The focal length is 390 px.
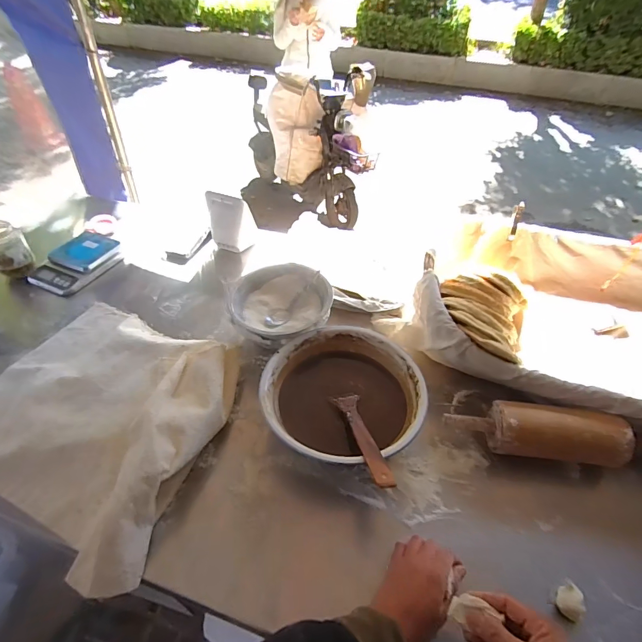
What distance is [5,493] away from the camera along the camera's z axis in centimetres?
56.9

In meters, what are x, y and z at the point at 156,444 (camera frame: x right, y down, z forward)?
(-0.220, 0.165, 0.526)

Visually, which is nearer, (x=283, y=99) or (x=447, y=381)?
(x=447, y=381)

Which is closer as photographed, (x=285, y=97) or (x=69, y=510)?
(x=69, y=510)

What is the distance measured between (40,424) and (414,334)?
635 mm

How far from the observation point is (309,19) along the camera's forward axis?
224.9 cm

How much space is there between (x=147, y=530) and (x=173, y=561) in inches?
2.20

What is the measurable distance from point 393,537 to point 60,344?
67.2 cm

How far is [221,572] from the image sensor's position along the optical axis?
505 millimetres

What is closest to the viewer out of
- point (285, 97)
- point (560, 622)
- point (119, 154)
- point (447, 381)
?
point (560, 622)

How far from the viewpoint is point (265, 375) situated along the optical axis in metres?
0.624

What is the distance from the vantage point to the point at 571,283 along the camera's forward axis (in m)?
0.909

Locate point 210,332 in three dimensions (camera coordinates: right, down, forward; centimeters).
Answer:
(-21.9, 2.2, 77.9)

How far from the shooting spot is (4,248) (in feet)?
2.684

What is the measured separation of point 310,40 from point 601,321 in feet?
7.814

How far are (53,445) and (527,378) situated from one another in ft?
2.333

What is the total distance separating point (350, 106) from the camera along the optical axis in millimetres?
2339

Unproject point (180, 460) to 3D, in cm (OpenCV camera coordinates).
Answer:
(-19.6, 19.5, 54.7)

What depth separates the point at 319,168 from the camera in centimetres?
250.4

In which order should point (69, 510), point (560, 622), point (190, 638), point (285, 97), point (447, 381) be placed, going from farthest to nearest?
point (285, 97)
point (190, 638)
point (447, 381)
point (69, 510)
point (560, 622)

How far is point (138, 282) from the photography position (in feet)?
2.913

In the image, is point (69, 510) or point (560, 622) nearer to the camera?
point (560, 622)
